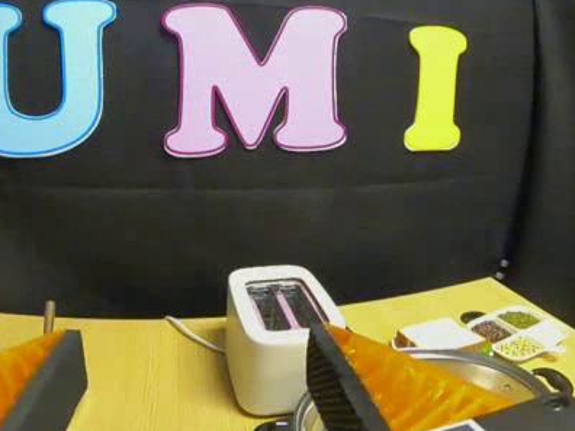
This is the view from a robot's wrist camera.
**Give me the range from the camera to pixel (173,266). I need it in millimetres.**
about 902 millimetres

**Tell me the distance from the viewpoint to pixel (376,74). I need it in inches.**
about 35 inches

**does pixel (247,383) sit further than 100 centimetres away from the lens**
no

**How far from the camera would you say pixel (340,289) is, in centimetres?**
about 103 centimetres

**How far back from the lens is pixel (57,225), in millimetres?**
about 799 millimetres

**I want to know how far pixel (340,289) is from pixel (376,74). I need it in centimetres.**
about 53 centimetres

